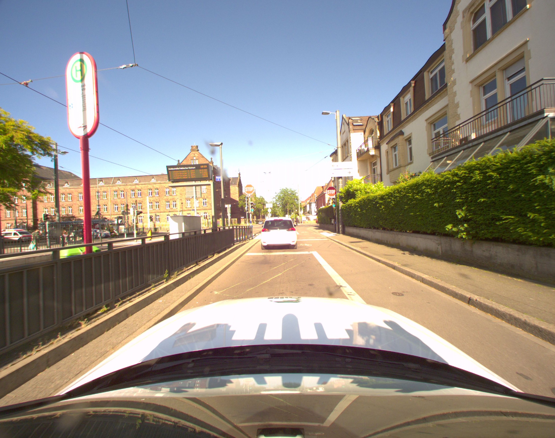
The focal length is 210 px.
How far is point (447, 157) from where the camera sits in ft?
33.9

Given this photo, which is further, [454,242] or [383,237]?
[383,237]

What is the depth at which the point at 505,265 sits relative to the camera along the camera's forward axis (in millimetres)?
4483

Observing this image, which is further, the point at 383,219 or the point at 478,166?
the point at 383,219

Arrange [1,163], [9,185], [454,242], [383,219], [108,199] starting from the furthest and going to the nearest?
[108,199] > [9,185] > [1,163] > [383,219] > [454,242]

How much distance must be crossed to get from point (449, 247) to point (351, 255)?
10.3ft

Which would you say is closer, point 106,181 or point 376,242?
point 376,242

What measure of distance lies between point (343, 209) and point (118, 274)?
14.8m

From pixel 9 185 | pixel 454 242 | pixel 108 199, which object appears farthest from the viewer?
pixel 108 199

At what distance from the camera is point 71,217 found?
196 ft

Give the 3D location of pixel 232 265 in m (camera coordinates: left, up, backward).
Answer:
(1.64, -1.58, -6.97)

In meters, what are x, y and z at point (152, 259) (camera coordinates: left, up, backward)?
(2.44, -0.78, -3.95)

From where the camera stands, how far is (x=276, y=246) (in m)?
11.0

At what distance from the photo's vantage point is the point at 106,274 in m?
2.91

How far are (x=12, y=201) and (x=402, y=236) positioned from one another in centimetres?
3863

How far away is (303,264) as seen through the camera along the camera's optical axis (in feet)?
22.9

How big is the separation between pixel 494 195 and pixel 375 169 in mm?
18983

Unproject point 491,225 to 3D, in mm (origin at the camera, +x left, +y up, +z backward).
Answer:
(-4734, -169, -4674)

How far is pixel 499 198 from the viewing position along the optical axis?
437 cm

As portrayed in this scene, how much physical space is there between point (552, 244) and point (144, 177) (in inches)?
2886

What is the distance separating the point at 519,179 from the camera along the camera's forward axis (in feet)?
13.2

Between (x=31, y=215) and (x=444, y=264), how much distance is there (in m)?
92.1

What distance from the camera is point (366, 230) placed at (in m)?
12.2
